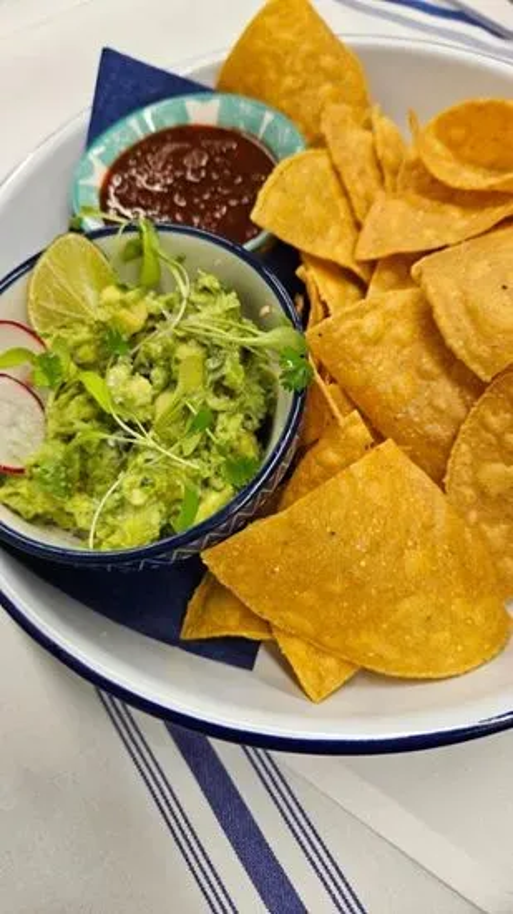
In the comparison between the red salsa at [190, 180] and the tortilla chip at [372, 572], the closer to the camera is the tortilla chip.
Of the spot at pixel [502, 37] and the spot at pixel [163, 509], the one farther from the camera is the spot at pixel [502, 37].
The lime wedge at [67, 283] appears at a camera distance of 20.1in.
The estimated distance from the lime wedge at [67, 283] to the red salsa at [190, 180] is 2.9in.
In the comparison between the spot at pixel [417, 506] and the spot at pixel [105, 158], the closer to the camera is the spot at pixel [417, 506].
Taking depth into account, the spot at pixel [105, 158] and the tortilla chip at [372, 572] are 7.2in apart.
